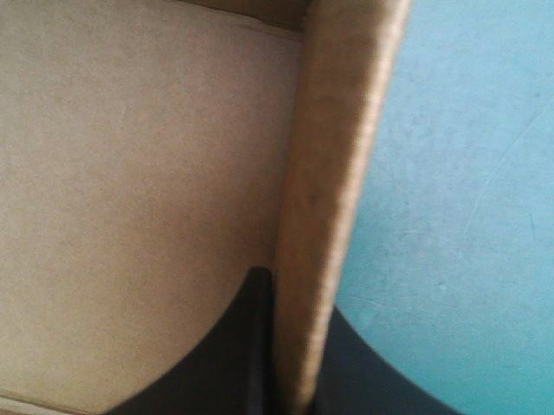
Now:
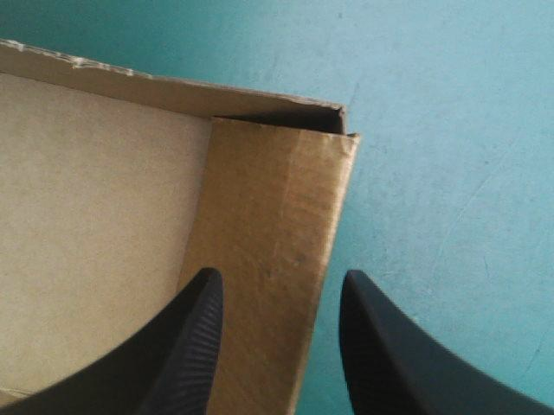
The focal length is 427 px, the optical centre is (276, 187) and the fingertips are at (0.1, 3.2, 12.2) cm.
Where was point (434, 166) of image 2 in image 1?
[474, 99]
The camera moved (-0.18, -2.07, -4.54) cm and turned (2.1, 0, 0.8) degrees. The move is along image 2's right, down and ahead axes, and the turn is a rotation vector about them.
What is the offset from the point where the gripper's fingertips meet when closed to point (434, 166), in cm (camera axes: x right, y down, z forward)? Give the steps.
Same point in image 1: (474, 99)
Lens distortion: small
Corrected for the turn = (474, 99) rotated by (-2.1, 0, -0.8) degrees = (471, 112)
Parallax in y = 112 - 166 = -54 px
Pixels from centre = 112 - 187 = -75 px
Depth = (focal length * move down - pixels from centre * move ahead) / parallax = (427 * (-2.07) - (-75) * (-4.54)) / (-54) = (-883.89 - 340.5) / (-54) = -1224.39 / (-54) = 22.7 cm
Right of the camera = (x - centre x) * depth / focal length = (434 - 276) * 22.7 / 427 = 8.4 cm
Down from the camera = (y - centre y) * depth / focal length = (166 - 187) * 22.7 / 427 = -1.1 cm
Offset = (right, down, depth) - fingertips = (8.4, -1.1, 22.7) - (0.1, 3.2, 12.2) = (8.3, -4.3, 10.5) cm
Between the fingers? no
